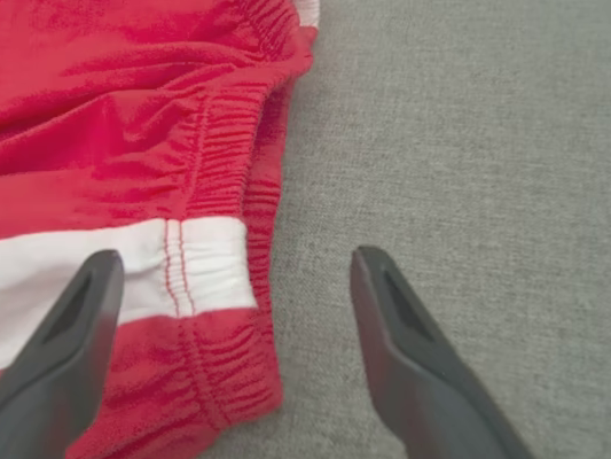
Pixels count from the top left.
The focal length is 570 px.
Estimate depth: the surface at (441, 202). [meters] Number only. 0.166
As seen in the photo, which lies farther from the camera: the garment seen at (12, 90) or the surface at (250, 110)? garment seen at (12, 90)
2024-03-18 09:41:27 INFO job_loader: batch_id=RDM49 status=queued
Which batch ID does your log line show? The batch ID in the log line is RDM49.
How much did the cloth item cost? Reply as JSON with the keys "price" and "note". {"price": null, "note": "I can't tell the price from the photo."}
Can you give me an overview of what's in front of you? A red piece of fabric with a white stripe lies on the left, with stitched, hemmed edges and some loose folds. The rest of the view is a plain grey, woven-looking surface. My two blurry grey gripper fingers reach in from the bottom.
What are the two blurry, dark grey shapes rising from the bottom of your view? They look like the fingers of my own gripper.
Are the camera and the surface at (563, 300) more than 0.07 m apart? yes
Need the farther of the surface at (424, 354) and the surface at (281, 368) from the camera. surface at (281, 368)
